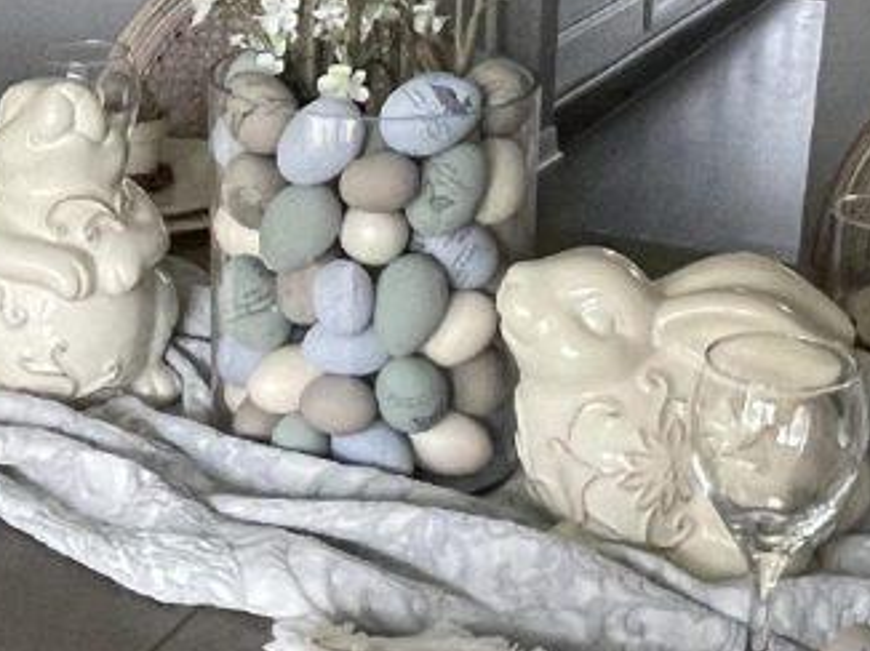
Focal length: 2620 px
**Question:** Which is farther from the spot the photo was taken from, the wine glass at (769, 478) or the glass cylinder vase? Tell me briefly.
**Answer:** the glass cylinder vase

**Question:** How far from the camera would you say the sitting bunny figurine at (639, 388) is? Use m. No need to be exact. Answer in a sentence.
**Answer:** It's 1.4 m away.

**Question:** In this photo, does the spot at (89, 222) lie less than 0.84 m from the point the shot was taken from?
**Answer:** No.

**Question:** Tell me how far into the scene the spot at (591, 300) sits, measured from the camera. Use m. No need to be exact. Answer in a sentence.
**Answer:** The camera is 1.4 m from the spot at (591, 300).

